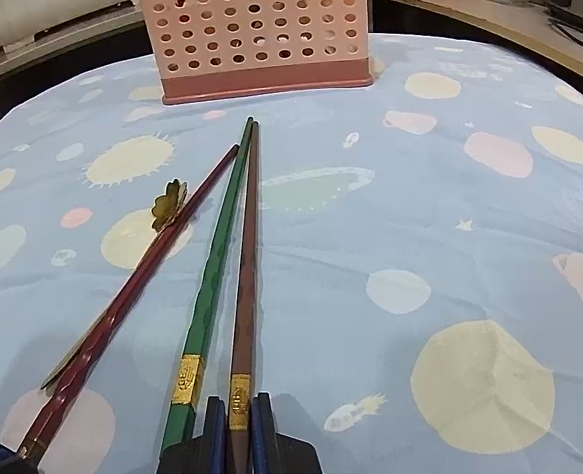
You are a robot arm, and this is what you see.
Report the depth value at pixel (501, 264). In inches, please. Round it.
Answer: 7 inches
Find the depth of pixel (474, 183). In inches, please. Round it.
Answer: 8 inches
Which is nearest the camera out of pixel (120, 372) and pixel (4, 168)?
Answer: pixel (120, 372)
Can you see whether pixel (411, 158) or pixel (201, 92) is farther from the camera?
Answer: pixel (201, 92)
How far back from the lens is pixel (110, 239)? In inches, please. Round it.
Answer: 8 inches
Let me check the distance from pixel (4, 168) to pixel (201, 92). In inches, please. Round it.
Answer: 7 inches
